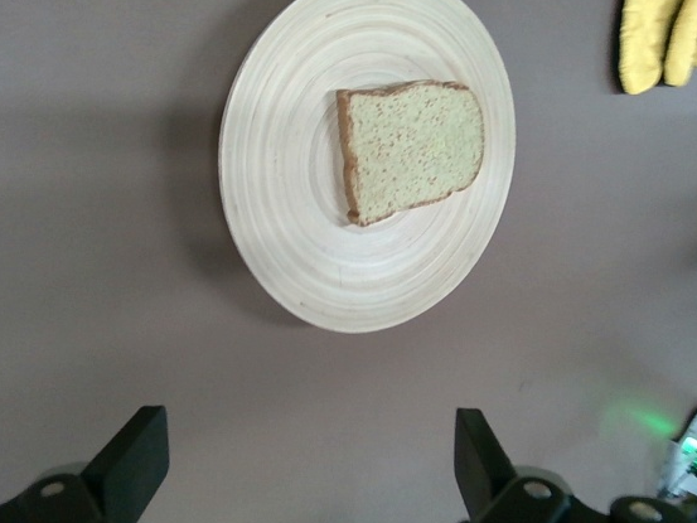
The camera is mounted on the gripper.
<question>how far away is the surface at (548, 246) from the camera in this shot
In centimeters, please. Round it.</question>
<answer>64 centimeters</answer>
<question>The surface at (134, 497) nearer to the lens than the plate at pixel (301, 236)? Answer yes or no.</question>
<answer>Yes</answer>
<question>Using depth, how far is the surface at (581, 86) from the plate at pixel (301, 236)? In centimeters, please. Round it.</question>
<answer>41 centimeters</answer>
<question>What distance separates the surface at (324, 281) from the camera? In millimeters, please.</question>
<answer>429 millimeters</answer>
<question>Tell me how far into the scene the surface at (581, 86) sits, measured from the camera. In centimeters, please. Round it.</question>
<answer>59 centimeters</answer>
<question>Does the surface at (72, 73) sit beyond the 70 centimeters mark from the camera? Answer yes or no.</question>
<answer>No</answer>
